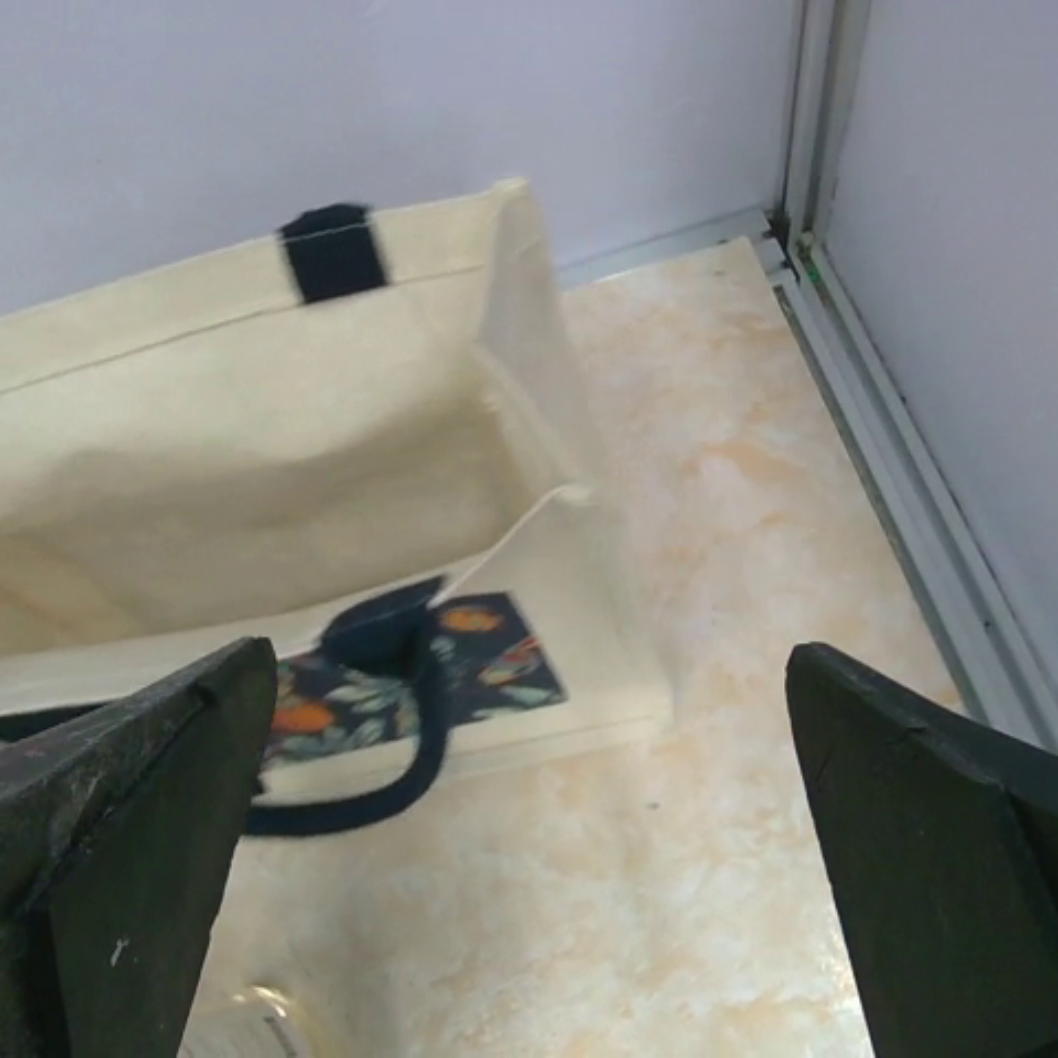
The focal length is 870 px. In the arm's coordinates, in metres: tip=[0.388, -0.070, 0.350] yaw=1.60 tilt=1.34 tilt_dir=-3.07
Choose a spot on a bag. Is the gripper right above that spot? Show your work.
Bag: pixel (245, 441)
Going straight down, the gripper lands at: (647, 861)
Error right in the picture: about -0.154 m
Error up in the picture: about 0.155 m
Picture right, in the arm's axes = (cos(yaw), sin(yaw)) = (cos(1.60), sin(1.60)) = (-0.029, 1.000)
Picture up, in the arm's axes = (-sin(yaw), cos(yaw)) = (-1.000, -0.029)
Move = error right * picture right + error up * picture up = -0.154 * (-0.029, 1.000) + 0.155 * (-1.000, -0.029) = (-0.151, -0.158) m
Target = tip + move = (0.388, -0.070) + (-0.151, -0.158) = (0.237, -0.228) m
Distance to move = sqrt((-0.151)^2 + (-0.158)^2) = 0.219 m
Lined up (within 0.02 m)? 0.219 >= 0.02, so no
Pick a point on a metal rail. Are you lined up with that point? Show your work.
Metal rail: pixel (907, 486)
Going straight down, the gripper lands at: (647, 861)
Error right in the picture: about 0.169 m
Error up in the picture: about 0.218 m
Picture right, in the arm's axes = (cos(yaw), sin(yaw)) = (cos(1.60), sin(1.60)) = (-0.029, 1.000)
Picture up, in the arm's axes = (-sin(yaw), cos(yaw)) = (-1.000, -0.029)
Move = error right * picture right + error up * picture up = 0.169 * (-0.029, 1.000) + 0.218 * (-1.000, -0.029) = (-0.223, 0.163) m
Target = tip + move = (0.388, -0.070) + (-0.223, 0.163) = (0.165, 0.093) m
Distance to move = sqrt((-0.223)^2 + 0.163^2) = 0.276 m
Lined up (within 0.02 m)? 0.276 >= 0.02, so no
